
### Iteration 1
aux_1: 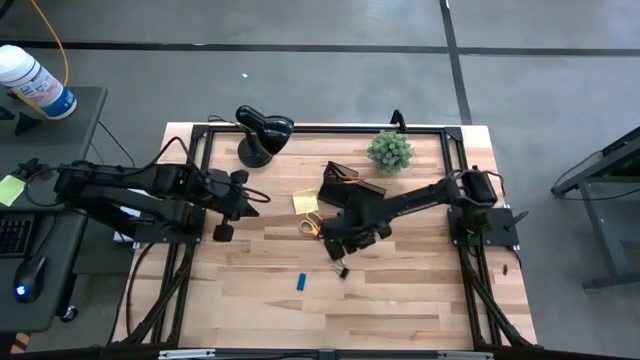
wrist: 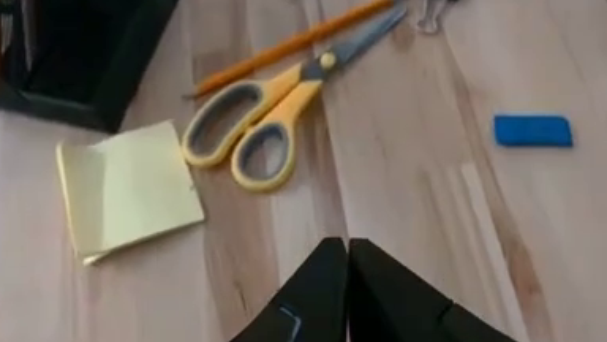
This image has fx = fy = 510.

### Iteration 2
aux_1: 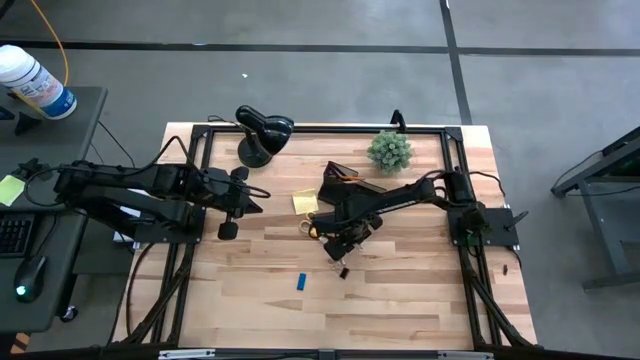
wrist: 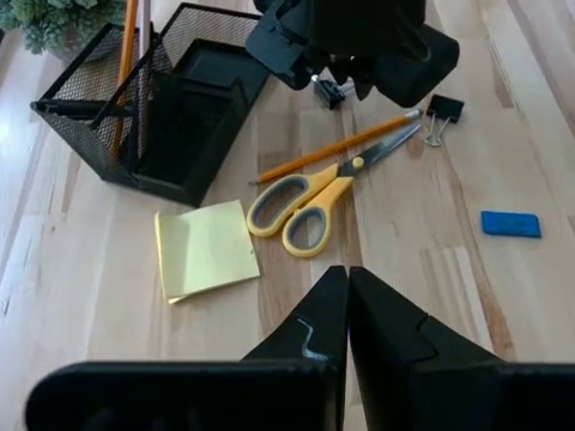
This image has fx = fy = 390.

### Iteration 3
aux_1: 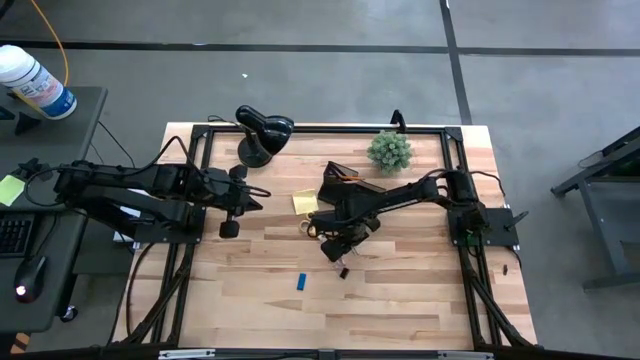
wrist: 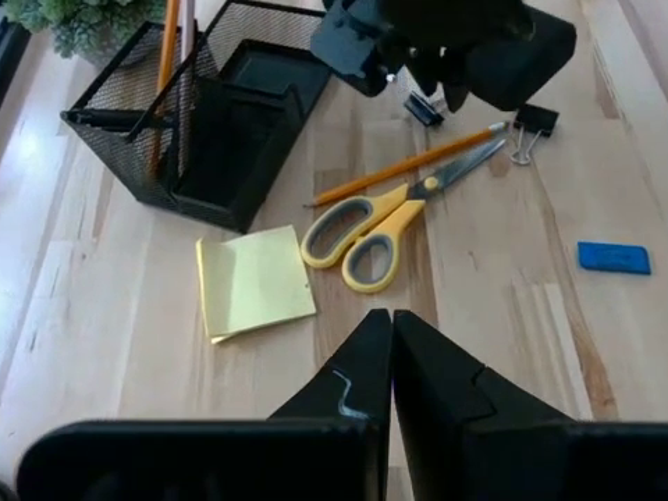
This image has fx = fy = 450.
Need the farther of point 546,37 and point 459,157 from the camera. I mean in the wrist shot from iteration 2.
point 546,37

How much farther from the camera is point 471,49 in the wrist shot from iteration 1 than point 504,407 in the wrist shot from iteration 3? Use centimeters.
30.3 cm

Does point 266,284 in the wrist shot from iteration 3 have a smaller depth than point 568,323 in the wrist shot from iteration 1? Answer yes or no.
no

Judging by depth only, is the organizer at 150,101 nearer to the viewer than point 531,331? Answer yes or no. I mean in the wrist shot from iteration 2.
no

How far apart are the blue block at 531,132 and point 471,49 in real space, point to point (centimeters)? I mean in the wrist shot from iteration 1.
7.5 cm

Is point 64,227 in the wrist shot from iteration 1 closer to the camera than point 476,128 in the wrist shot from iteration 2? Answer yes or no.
yes

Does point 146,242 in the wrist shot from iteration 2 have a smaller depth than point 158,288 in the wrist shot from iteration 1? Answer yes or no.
no

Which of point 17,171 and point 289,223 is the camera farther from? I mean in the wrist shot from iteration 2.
point 17,171

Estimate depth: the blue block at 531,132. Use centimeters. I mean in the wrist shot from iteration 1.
32.9 cm

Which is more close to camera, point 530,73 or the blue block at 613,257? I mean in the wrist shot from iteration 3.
point 530,73

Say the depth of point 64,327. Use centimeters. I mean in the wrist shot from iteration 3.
34.6 cm

